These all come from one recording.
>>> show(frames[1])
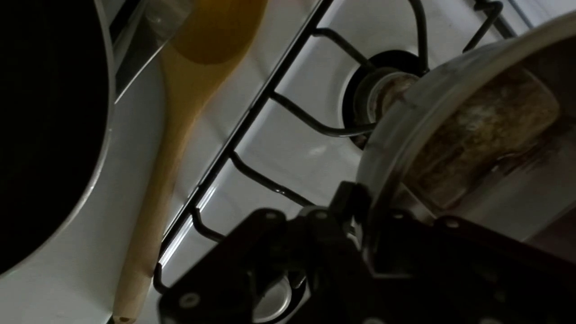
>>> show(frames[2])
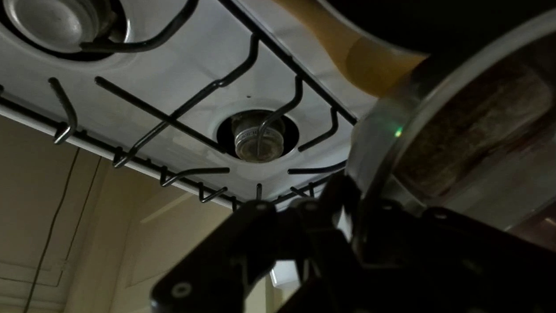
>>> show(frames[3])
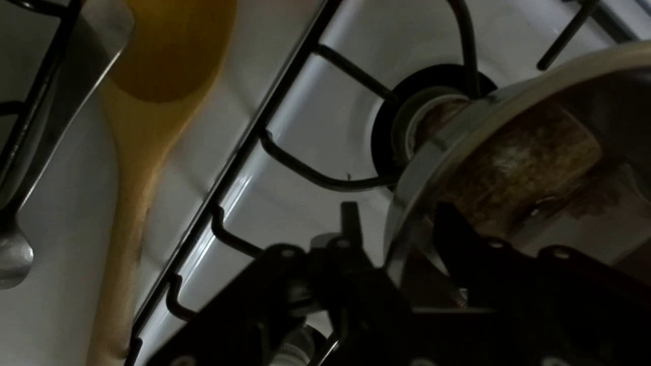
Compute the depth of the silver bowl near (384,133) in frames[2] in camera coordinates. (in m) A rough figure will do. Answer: 0.12 metres or so.
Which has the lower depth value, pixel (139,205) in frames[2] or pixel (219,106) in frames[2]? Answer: Pixel (219,106) in frames[2], by the look of it.
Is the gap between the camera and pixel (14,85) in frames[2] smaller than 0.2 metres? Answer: No
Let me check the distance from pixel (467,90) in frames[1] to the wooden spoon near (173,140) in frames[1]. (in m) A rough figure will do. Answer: I'd say 0.19 metres.
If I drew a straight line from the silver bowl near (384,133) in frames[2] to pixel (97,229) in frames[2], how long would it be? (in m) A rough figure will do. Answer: Roughly 1.54 metres in a straight line.
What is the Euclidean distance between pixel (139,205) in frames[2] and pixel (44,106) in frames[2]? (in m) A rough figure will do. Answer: I'd say 1.28 metres.
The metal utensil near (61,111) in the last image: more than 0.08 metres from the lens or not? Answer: Yes
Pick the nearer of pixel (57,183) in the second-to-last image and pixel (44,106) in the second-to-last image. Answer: Pixel (44,106) in the second-to-last image, I think.
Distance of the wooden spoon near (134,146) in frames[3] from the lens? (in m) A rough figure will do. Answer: I'd estimate 0.20 metres.
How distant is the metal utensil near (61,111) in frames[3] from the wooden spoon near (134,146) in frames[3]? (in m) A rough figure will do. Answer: Looks like 0.04 metres.
